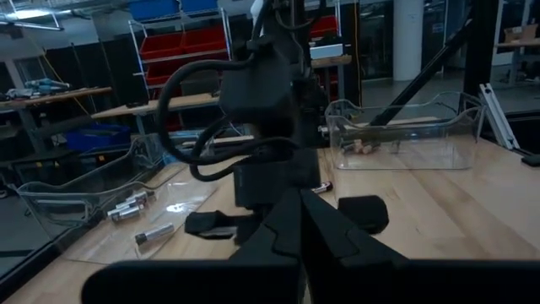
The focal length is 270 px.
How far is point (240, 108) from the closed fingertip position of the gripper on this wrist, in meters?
0.125

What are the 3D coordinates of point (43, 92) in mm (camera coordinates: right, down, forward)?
(-2736, -743, 3238)

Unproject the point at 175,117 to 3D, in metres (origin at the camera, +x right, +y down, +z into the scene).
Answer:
(-1.226, -0.465, 3.458)

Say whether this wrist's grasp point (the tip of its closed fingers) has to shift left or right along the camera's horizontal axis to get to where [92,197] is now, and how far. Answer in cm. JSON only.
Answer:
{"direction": "left", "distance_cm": 21.5}

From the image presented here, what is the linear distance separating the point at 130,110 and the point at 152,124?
0.477 meters

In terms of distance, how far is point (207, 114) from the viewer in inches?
131.92

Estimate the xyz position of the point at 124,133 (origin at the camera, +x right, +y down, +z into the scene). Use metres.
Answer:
(-1.714, -0.250, 3.162)

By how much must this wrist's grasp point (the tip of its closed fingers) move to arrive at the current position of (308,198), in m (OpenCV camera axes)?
(0.003, -0.004, -0.015)

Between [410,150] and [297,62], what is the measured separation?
0.363 m

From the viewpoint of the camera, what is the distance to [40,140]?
287.3 cm

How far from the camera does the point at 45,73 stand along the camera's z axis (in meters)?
4.284

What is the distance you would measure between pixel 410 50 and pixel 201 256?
528.2 cm

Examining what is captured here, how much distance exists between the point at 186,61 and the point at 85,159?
5.791 ft

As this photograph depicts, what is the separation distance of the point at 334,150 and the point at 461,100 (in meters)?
0.306

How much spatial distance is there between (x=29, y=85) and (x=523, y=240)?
14.758ft

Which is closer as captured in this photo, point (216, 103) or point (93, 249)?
point (93, 249)

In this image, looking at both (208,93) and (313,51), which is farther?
(208,93)

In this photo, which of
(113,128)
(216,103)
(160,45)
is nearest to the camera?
(216,103)

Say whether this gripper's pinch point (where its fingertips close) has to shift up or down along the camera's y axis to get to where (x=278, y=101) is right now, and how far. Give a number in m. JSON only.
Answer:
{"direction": "up", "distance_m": 0.061}

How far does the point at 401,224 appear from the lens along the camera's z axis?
34.2 cm

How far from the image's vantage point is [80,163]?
7.930 ft

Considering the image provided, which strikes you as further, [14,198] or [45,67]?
[45,67]

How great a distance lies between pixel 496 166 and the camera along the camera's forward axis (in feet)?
1.476

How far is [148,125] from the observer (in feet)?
10.836

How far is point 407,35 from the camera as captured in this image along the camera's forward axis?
4.553 meters

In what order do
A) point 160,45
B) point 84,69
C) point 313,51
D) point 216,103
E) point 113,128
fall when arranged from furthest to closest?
point 84,69, point 160,45, point 113,128, point 216,103, point 313,51

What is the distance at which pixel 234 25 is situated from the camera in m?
3.567
